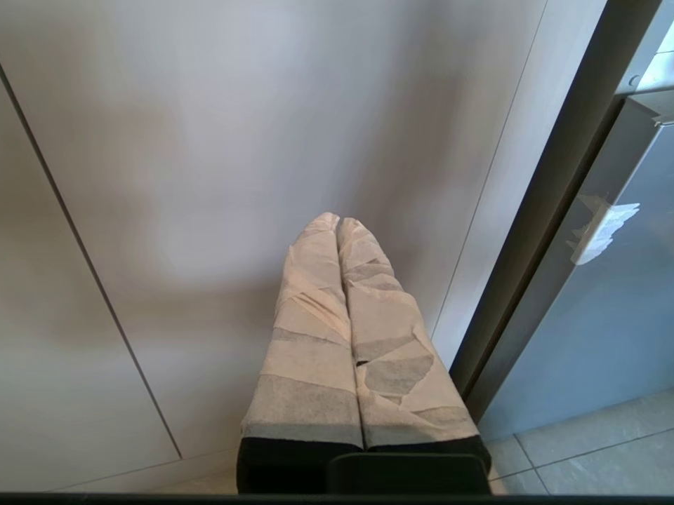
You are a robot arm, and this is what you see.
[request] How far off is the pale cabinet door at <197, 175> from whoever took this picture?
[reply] ~43.6 centimeters.
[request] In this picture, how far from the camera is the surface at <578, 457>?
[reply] ~106.4 centimeters.
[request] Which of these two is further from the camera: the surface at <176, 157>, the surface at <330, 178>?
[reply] The surface at <330, 178>.
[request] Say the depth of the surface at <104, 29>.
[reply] ~32.6 centimeters.
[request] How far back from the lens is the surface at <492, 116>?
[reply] ~51.0 centimeters.
